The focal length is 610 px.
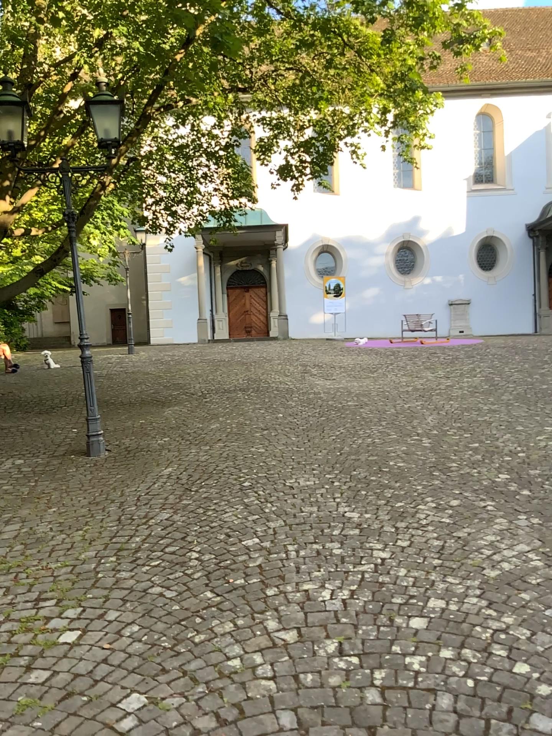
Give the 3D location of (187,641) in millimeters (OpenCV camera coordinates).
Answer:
(-348, 1112, 2416)

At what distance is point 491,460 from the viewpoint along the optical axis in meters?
4.64

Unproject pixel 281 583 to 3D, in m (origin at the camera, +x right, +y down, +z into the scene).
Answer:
(0.03, 1.04, 2.83)

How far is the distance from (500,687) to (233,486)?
270cm

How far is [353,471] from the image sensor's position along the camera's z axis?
15.3 ft

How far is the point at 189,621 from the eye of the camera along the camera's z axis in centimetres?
257

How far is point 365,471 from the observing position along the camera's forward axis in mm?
4633

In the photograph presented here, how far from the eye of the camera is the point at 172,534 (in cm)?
360

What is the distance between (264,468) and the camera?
4.87 m

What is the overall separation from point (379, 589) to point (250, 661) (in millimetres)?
735

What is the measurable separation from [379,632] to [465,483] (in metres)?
2.01

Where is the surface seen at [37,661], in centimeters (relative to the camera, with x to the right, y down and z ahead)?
(-91, 116, 235)

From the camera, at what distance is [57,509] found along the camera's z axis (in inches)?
171

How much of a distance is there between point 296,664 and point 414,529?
139 cm

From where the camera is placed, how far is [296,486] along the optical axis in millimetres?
4359

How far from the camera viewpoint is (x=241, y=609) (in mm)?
2627
